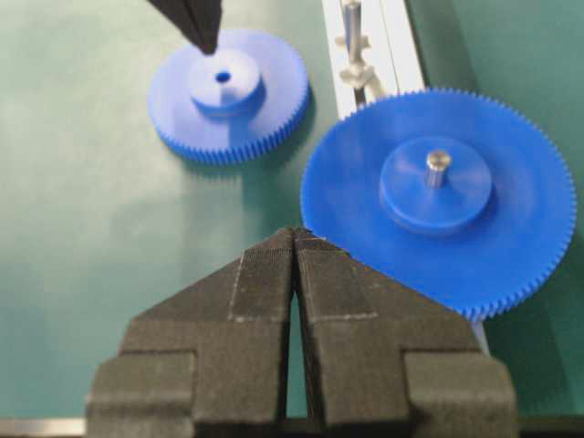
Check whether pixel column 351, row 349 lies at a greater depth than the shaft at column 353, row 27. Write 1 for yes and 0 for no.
0
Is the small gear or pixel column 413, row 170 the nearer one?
Pixel column 413, row 170.
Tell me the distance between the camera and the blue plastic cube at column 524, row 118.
I can't answer that: there isn't a blue plastic cube in the photo.
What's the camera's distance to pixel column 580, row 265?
35.0 cm.
